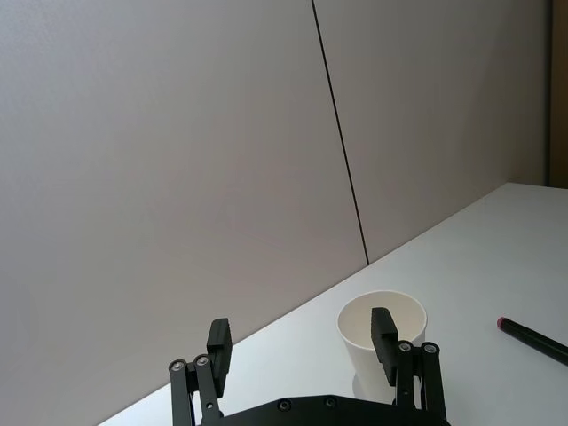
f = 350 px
Question: depth check: the point at (360,80) vs the point at (232,117), which is farther
Answer: point at (360,80)

Question: I'd like to know which is nearer the camera: the point at (231,145) or the point at (538,152).
Answer: point at (231,145)

Question: Need the farther of the point at (434,303) and the point at (42,42) from the camera.
Answer: point at (434,303)

Question: camera to the point at (126,145) distance pls
(in centimeters) Round it. Leave out the unit.
Answer: 40

Question: How far is it from the point at (434,303) over to the point at (232,117)? (in centimeters) Round it. Leave out the unit.
Answer: 38

